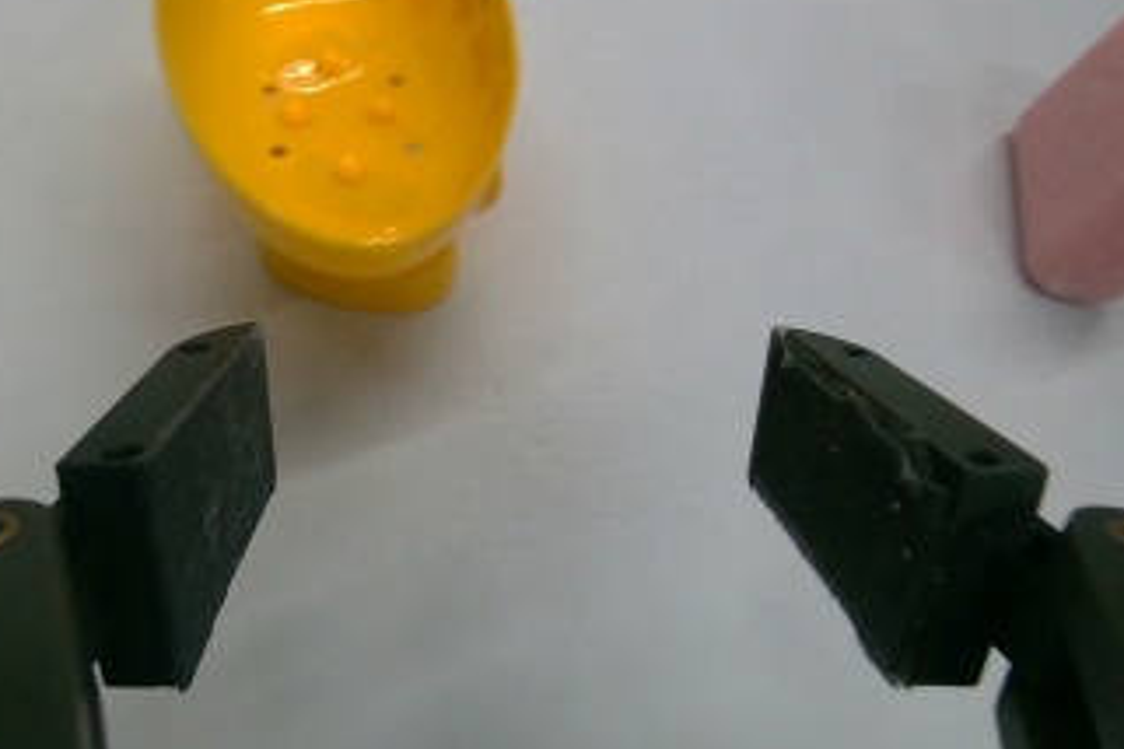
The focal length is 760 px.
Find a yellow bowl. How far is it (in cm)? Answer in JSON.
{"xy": [337, 71], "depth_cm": 18.7}
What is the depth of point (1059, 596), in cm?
6.6
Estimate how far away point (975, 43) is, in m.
0.284
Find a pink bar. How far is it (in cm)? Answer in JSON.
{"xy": [1111, 131], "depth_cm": 21.0}
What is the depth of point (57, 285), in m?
0.177
